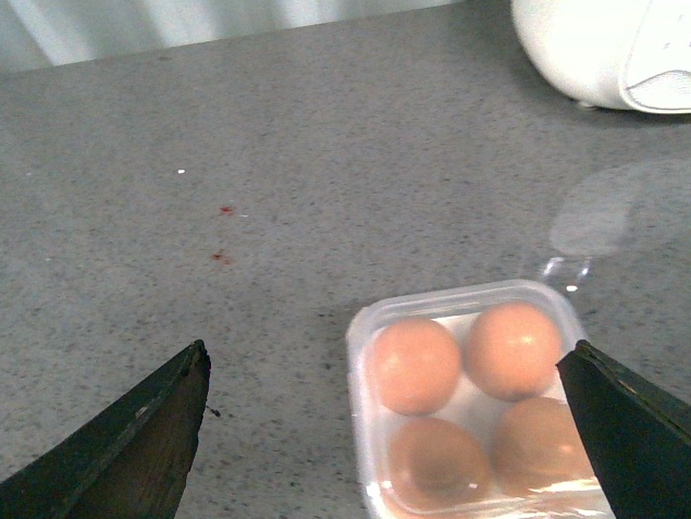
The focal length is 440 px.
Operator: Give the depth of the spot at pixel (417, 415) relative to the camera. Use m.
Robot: 0.170 m
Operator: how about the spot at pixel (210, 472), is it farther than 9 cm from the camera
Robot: Yes
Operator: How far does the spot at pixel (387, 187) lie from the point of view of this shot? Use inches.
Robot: 12.8 in
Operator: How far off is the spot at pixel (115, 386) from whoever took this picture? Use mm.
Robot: 245 mm
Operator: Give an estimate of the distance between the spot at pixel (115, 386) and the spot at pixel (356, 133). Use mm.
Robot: 261 mm
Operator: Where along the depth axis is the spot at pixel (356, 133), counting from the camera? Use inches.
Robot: 14.6 in
